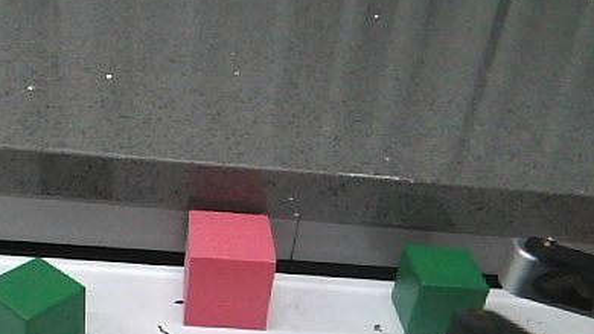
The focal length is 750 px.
width of the pink cube at pixel (x=229, y=270), in cm? Digits only.
5.9
What distance is the pink cube at pixel (x=229, y=270) from the camera at, in cm? Digits only.
50.1
Range to the green cube at pixel (x=32, y=305), in cm? Digits only.
45.6
